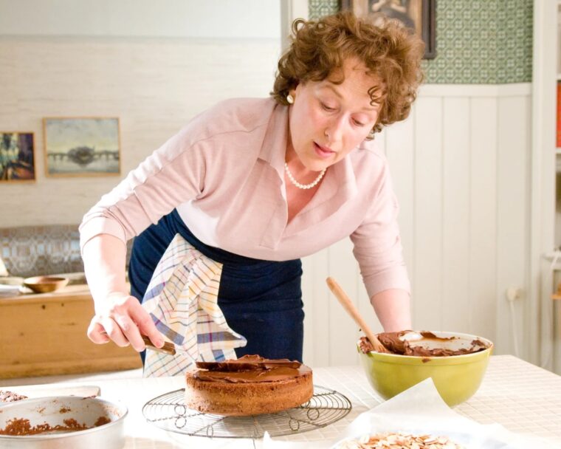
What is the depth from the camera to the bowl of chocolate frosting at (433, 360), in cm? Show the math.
Opposite edges: (357, 349), (488, 365)
Real span across the view ≈ 24.1 cm
Apparent span = √((488 - 357)² + (365 - 349)²) = 132 px
Focal length ≈ 720 px
Depth = focal length · real span / apparent span = 720 · 24.1 / 132 = 131.5 cm
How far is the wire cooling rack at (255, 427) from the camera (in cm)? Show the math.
Opposite edges: (142, 413), (351, 409)
Real span across the view ≈ 36.4 cm
Apparent span = √((351 - 142)² + (413 - 409)²) = 209 px
Depth = focal length · real span / apparent span = 720 · 36.4 / 209 = 125.4 cm
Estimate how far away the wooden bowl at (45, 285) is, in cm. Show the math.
Opposite edges: (23, 283), (67, 283)
Real span across the view ≈ 29.8 cm
Apparent span = 67 - 23 = 44 px
Depth = focal length · real span / apparent span = 720 · 29.8 / 44 = 487.6 cm
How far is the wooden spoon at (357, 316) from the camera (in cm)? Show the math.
Opposite edges: (327, 277), (383, 352)
Real span across the view ≈ 17.6 cm
Apparent span = √((383 - 327)² + (352 - 277)²) = 94 px
Depth = focal length · real span / apparent span = 720 · 17.6 / 94 = 134.8 cm
